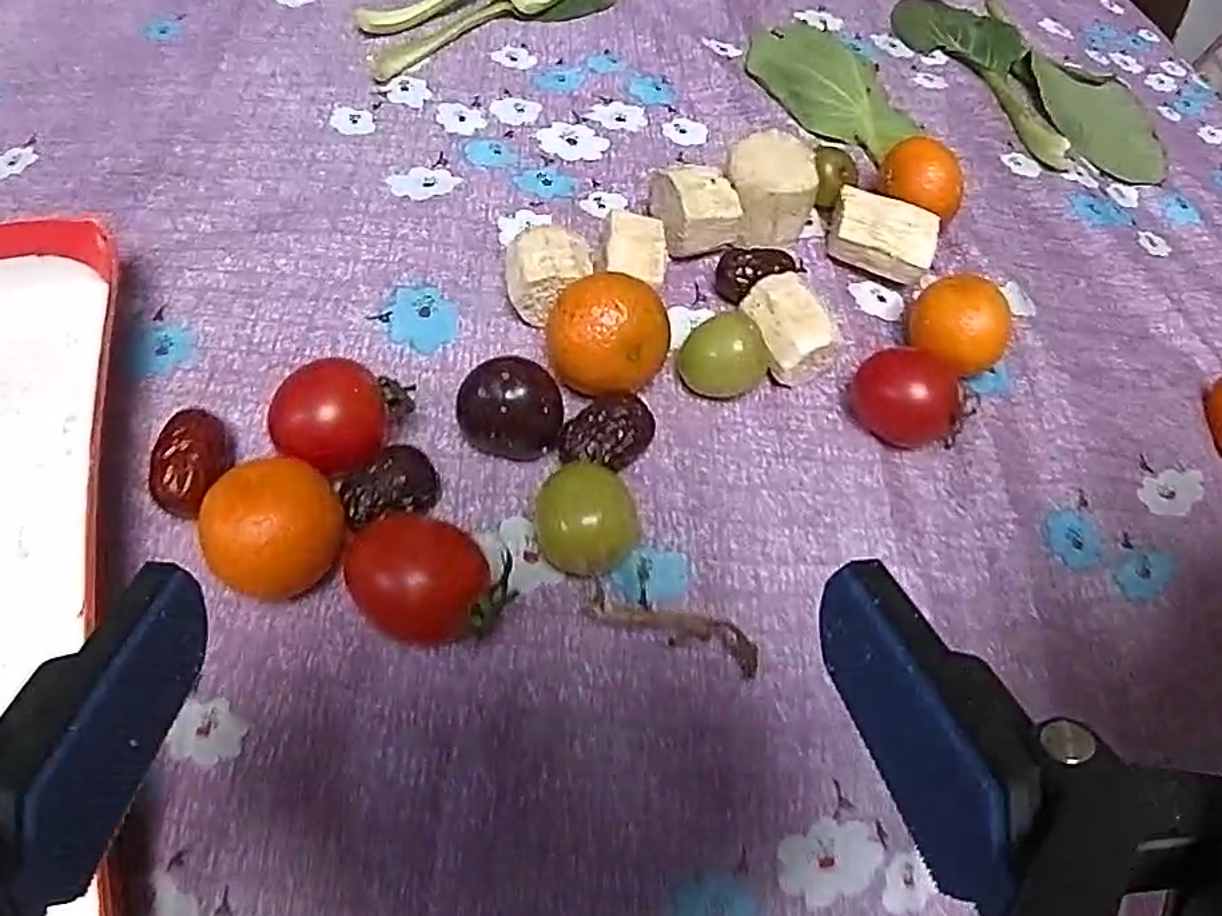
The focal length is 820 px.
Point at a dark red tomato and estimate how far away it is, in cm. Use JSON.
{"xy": [414, 573], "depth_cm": 17.8}
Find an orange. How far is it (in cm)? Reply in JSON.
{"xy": [273, 518], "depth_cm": 18.3}
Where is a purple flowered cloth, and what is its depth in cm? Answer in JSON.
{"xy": [562, 911], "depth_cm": 15.1}
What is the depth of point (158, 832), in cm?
15.5
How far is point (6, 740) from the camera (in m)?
0.066
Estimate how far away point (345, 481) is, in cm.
20.8
